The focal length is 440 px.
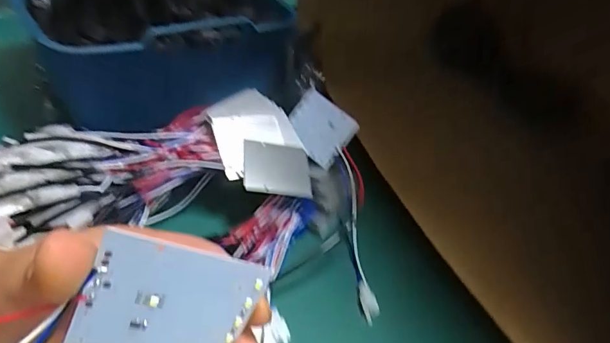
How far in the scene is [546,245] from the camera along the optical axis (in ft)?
2.410

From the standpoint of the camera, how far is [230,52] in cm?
52.3

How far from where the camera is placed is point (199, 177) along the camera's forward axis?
437 millimetres

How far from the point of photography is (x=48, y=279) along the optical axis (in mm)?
162

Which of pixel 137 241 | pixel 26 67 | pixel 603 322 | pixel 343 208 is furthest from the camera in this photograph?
pixel 603 322

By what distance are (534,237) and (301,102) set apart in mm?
484

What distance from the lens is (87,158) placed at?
0.422 m

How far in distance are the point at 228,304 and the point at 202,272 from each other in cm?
2.2

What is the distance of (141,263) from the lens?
17.7 centimetres

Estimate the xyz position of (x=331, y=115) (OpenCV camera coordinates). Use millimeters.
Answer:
(30, -63, 499)

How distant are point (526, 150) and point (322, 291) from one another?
1.434 ft

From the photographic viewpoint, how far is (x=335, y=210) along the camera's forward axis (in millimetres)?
481

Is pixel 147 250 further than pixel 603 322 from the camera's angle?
No

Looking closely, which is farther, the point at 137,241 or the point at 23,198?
the point at 23,198

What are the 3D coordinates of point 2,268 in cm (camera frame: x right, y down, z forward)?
(-15.8, 5.1, 23.5)

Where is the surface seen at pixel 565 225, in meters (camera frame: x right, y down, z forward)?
(0.434, 0.091, 0.730)

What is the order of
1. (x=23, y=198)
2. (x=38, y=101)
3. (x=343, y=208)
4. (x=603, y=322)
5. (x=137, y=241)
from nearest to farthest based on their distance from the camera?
(x=137, y=241)
(x=23, y=198)
(x=343, y=208)
(x=38, y=101)
(x=603, y=322)

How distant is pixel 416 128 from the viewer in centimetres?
69.2

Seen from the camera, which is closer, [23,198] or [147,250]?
[147,250]

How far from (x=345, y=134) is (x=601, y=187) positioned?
0.476 meters

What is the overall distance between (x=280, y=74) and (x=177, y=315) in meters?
0.398

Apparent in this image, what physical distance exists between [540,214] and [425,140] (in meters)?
0.229

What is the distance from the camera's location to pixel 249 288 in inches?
7.66
